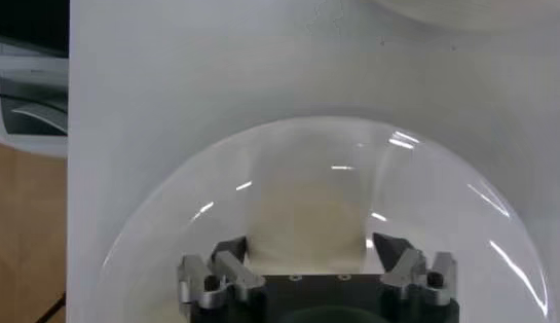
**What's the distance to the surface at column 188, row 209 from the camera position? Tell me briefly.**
The surface at column 188, row 209 is at a depth of 22.1 cm.

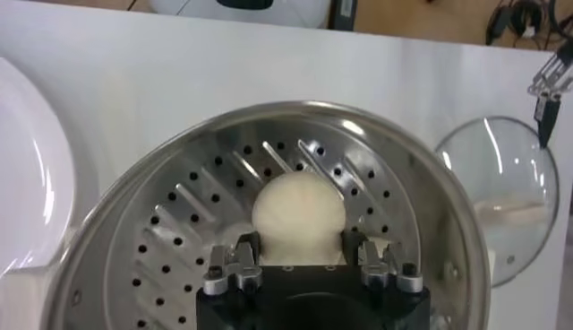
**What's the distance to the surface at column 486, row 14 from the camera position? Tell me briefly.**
The surface at column 486, row 14 is at a depth of 128.2 cm.

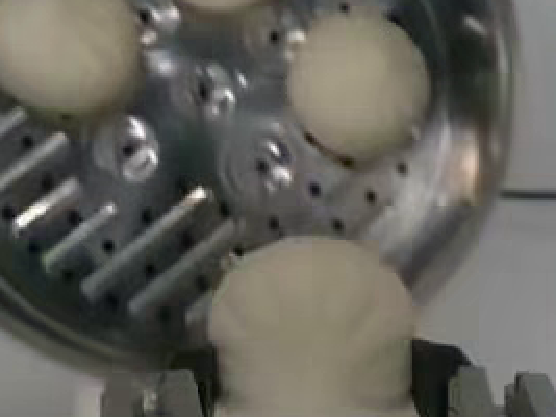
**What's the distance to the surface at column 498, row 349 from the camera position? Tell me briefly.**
The surface at column 498, row 349 is at a depth of 52.0 cm.

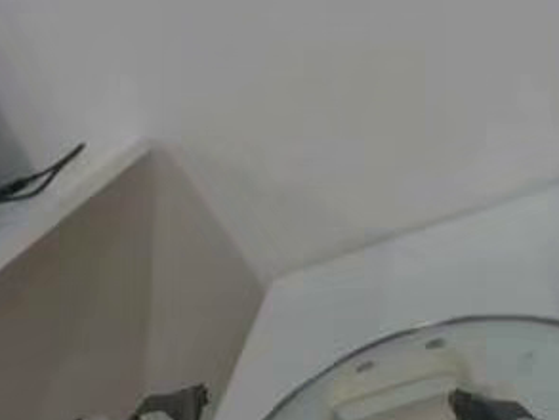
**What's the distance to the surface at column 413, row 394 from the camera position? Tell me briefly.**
The surface at column 413, row 394 is at a depth of 33.1 cm.

